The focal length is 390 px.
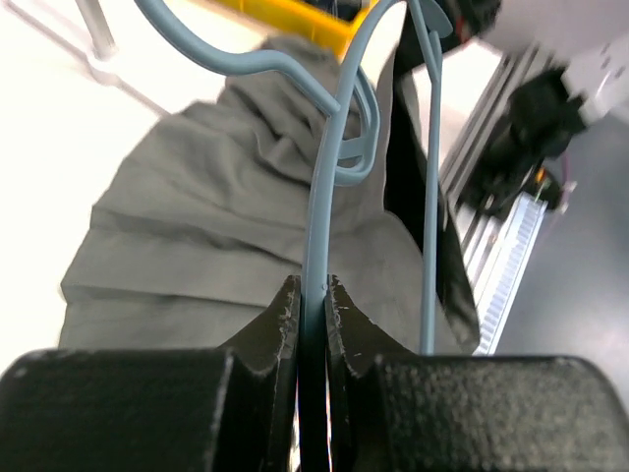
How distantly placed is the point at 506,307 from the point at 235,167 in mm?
367

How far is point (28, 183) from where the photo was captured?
0.43m

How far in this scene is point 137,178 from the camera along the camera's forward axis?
1.430 ft

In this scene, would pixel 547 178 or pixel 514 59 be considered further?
pixel 514 59

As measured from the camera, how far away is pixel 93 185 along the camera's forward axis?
43.9cm

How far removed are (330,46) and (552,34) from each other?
0.41 meters

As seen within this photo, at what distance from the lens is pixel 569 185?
1.850 ft

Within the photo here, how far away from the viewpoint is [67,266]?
15.58 inches

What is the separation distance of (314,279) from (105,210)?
0.38 meters

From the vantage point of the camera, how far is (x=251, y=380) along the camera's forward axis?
43 millimetres

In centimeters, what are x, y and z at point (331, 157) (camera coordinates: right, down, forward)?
(0.6, -2.8, 14.1)

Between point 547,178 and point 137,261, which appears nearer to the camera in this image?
point 137,261

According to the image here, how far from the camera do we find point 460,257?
1.405 feet

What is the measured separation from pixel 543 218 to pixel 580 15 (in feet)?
1.24

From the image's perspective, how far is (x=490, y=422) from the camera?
31 mm

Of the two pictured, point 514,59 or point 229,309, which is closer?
point 229,309

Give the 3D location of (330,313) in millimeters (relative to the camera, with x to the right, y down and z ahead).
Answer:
(4, 22, 107)

